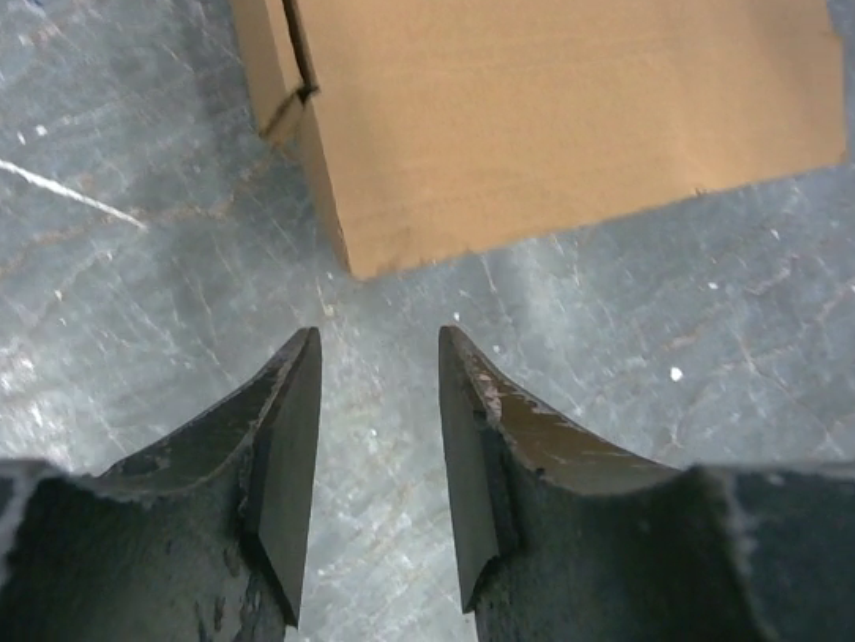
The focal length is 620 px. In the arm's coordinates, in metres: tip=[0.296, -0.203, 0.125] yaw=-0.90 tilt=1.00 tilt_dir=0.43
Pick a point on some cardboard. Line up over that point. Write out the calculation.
Cardboard: at (500, 65)
Spot straight below the gripper: (281, 330)
Error right in the image: about 0.063 m
Error up in the image: about 0.093 m
Image right, in the arm's axes = (cos(yaw), sin(yaw)) = (cos(-0.90), sin(-0.90)) = (0.622, -0.783)
Image up, in the arm's axes = (-sin(yaw), cos(yaw)) = (0.783, 0.622)
Move = error right * image right + error up * image up = 0.063 * (0.622, -0.783) + 0.093 * (0.783, 0.622) = (0.112, 0.009) m
New position = tip + move = (0.296, -0.203) + (0.112, 0.009) = (0.408, -0.194) m
Length of the move = sqrt(0.112^2 + 0.009^2) = 0.112 m
Lined up to begin with (within 0.02 m)? 0.112 >= 0.02, so no
